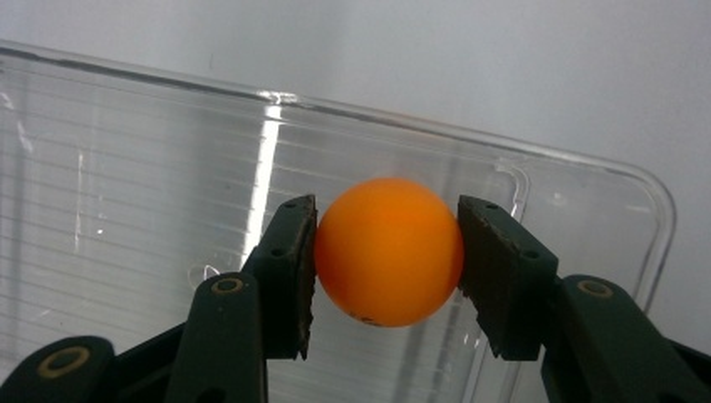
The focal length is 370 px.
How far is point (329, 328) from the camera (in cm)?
16.8
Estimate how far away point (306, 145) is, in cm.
15.6
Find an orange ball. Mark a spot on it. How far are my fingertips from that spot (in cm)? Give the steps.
Where the fingertips would meet: at (386, 225), depth ≈ 11.4 cm
Orange ball: at (388, 247), depth ≈ 7.6 cm
Forward = object depth − fingertip depth = 7.6 − 11.4 = -3.8 cm
Right of the fingertips ≈ -0.3 cm
Down from the fingertips ≈ 0.2 cm
Distance = √(forward² + right² + down²) = √((-3.8)² + (-0.3)² + 0.2²) = 3.8 cm
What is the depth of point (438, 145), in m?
0.149
